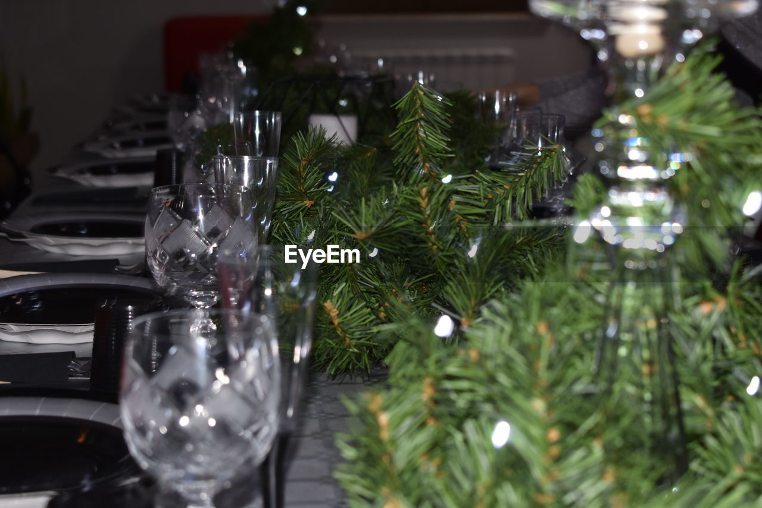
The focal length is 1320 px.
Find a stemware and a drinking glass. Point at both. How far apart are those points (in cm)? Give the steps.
Stemware: at (295, 345), depth: about 76.5 cm
Drinking glass: at (197, 236), depth: about 103.2 cm
Gap across the image: about 11.5 cm
Depth gap = 103.2 - 76.5 = 26.7 cm
Distance = sqrt(gap across the image^2 + depth gap^2) = sqrt(11.5^2 + 26.7^2) = 29.1 cm
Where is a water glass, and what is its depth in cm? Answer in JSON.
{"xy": [199, 397], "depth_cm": 73.1}
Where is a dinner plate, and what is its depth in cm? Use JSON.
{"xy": [109, 173], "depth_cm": 199.1}
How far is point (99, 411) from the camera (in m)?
0.880
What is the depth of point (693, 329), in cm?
75.6
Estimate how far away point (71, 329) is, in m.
1.073
